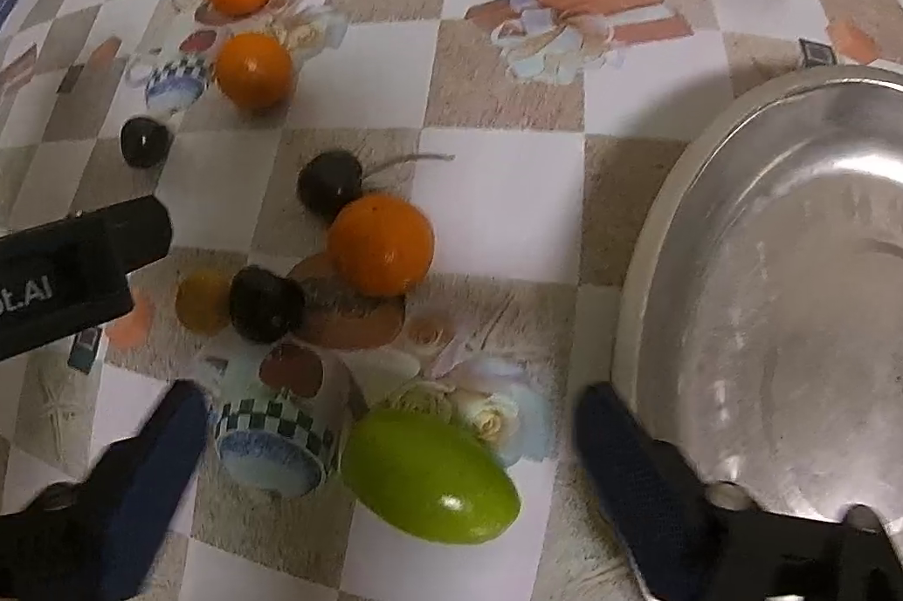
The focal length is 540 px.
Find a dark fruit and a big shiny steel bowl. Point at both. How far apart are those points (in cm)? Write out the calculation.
Dark fruit: pixel (265, 304), depth ≈ 19.1 cm
Big shiny steel bowl: pixel (818, 256), depth ≈ 15.3 cm
Difference in the image plane ≈ 20.7 cm
Depth difference = 19.1 - 15.3 = 3.8 cm
Straight-line distance = √(difference in the image plane² + depth difference²) = √(20.7² + 3.8²) = 21.0 cm
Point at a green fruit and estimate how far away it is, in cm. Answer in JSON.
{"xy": [416, 469], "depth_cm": 14.6}
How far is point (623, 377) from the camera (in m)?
0.136
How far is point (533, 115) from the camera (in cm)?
20.9
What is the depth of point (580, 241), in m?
0.186
